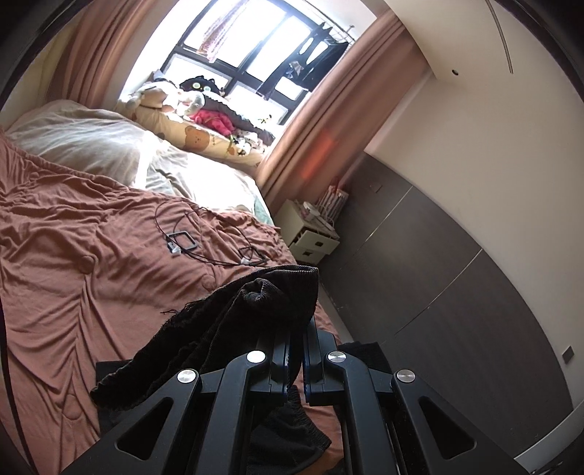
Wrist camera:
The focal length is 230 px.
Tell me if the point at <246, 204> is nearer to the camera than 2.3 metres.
yes

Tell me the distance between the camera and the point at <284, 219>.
1.72 metres

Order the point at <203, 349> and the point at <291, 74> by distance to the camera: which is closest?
the point at <203, 349>

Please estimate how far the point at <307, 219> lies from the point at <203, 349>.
1.56 metres

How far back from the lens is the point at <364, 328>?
1.54 metres

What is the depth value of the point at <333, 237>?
1.76 metres

